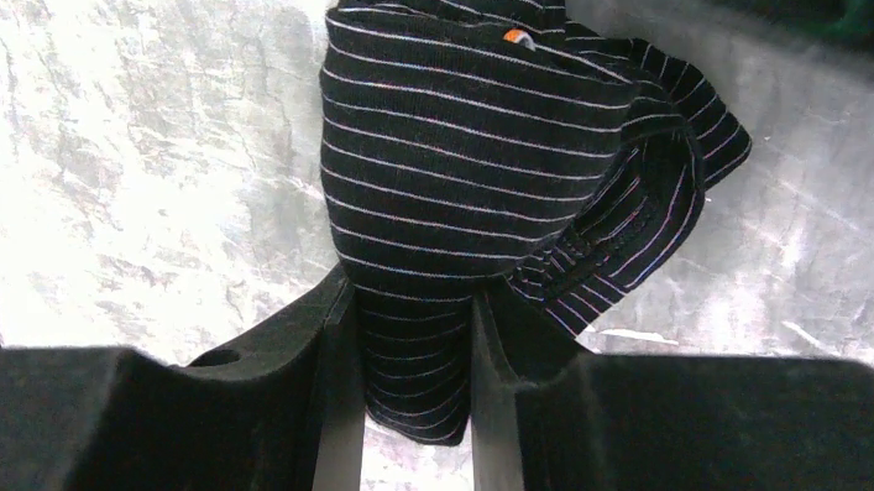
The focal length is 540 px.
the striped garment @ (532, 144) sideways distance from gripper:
0.9 inches right
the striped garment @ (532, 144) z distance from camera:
4.0 inches
